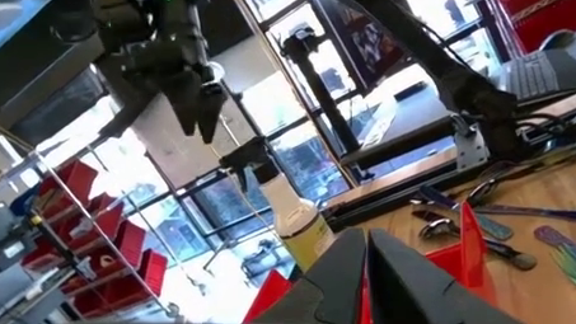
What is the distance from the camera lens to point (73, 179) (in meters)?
3.69

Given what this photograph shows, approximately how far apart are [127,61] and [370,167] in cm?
86.4

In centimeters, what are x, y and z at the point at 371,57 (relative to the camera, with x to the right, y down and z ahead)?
(24.6, -30.1, 118.3)

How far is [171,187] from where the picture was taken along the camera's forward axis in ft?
13.42

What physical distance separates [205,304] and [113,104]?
2005 millimetres

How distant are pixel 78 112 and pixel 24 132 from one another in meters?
0.65

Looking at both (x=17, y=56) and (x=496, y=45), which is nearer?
(x=496, y=45)

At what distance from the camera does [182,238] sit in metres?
4.16

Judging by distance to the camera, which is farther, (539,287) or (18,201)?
(18,201)

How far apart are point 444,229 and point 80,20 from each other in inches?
158.23

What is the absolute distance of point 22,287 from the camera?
8.148 feet

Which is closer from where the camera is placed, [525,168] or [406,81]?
[525,168]

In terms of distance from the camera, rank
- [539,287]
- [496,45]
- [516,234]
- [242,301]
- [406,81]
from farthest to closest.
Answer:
[242,301]
[496,45]
[406,81]
[516,234]
[539,287]

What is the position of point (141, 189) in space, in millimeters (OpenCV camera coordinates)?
(-1377, 271, 4059)

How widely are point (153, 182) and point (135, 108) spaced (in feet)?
2.32

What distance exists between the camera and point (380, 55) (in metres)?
1.22

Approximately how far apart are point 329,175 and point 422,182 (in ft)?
9.79

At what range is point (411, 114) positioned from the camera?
134.2cm

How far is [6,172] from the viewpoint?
3.88 m

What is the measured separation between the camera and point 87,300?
378.4 centimetres

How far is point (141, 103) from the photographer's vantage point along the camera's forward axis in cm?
388.2

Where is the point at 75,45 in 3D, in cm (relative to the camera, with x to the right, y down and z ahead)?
(-186.8, -103.4, 386.3)

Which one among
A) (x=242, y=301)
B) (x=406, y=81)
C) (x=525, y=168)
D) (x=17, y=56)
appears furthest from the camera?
(x=17, y=56)
